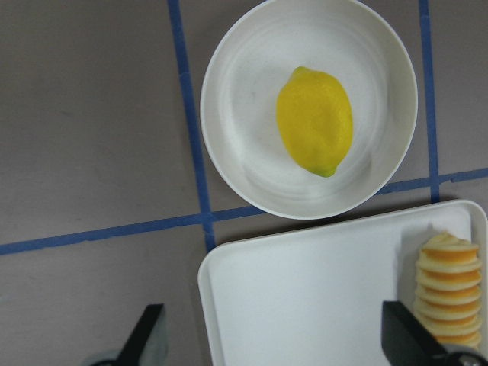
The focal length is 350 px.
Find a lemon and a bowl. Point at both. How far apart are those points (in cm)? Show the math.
Lemon: at (314, 113), depth: about 27.9 cm
Bowl: at (336, 37), depth: about 32.6 cm
Gap across the image: about 8.5 cm
Depth gap = 32.6 - 27.9 = 4.7 cm
Straight-line distance = sqrt(gap across the image^2 + depth gap^2) = sqrt(8.5^2 + 4.7^2) = 9.7 cm
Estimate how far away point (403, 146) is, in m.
0.330
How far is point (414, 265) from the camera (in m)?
0.378
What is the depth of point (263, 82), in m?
0.327
